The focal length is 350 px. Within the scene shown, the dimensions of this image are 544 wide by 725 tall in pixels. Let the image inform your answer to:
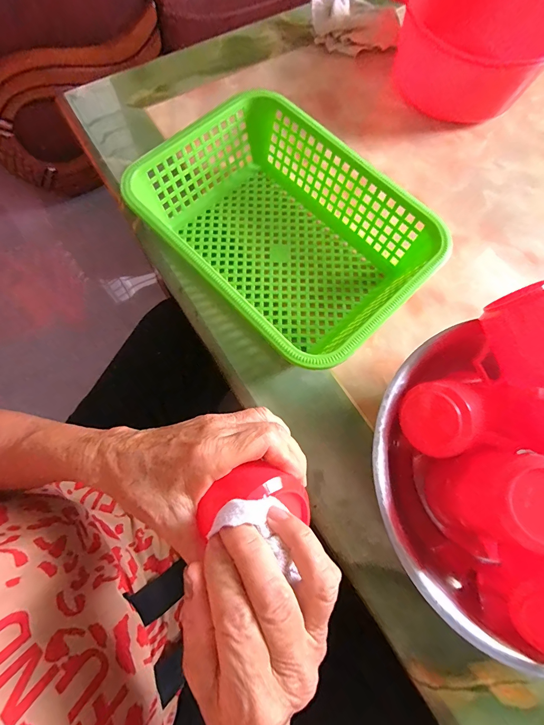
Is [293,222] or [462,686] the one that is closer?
[462,686]

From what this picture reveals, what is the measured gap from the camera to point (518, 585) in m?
0.264

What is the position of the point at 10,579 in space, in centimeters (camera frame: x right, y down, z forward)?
(-16.3, 13.5, 21.8)

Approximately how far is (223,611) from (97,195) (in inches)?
46.85

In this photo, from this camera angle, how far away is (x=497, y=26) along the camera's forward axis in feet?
1.451

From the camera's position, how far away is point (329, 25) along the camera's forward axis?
52.9 centimetres

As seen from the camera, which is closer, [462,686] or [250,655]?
[250,655]

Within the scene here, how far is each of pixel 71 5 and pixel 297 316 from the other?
2.789 feet

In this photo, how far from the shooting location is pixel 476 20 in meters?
0.446

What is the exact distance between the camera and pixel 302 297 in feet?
1.353

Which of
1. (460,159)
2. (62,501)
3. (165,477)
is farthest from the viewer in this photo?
(460,159)

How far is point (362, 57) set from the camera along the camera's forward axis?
0.544 m

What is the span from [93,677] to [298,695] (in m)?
0.149

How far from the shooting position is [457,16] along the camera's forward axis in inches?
17.74

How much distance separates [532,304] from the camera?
28.6 centimetres

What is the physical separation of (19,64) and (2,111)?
108 mm

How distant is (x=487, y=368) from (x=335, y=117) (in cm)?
42.1

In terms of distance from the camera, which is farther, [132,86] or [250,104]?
[132,86]

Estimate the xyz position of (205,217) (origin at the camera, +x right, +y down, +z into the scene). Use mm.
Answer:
(-83, -183, 442)

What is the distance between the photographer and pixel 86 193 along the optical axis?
1.042 metres

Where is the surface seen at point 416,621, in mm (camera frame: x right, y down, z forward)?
(132, 237, 321)

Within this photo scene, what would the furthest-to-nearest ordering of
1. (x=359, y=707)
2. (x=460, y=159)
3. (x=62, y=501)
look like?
(x=460, y=159) > (x=359, y=707) > (x=62, y=501)

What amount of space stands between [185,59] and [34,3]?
1.461 ft
